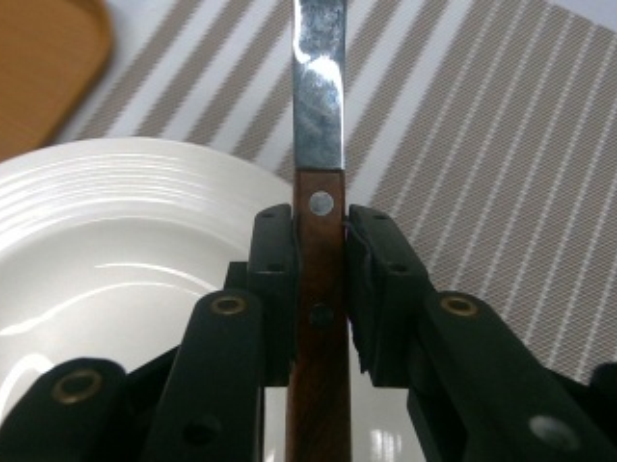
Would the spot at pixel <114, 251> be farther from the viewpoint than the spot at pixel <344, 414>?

yes

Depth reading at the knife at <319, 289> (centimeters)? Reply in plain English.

The camera is 9.3 cm from the knife at <319, 289>.

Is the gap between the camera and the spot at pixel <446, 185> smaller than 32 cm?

yes

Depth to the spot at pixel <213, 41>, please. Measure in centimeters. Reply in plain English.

The depth is 20.9 cm.

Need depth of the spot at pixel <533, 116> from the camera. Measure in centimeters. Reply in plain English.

Depth: 21.6 cm.

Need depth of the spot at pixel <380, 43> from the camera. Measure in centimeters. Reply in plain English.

Depth: 21.8 cm.

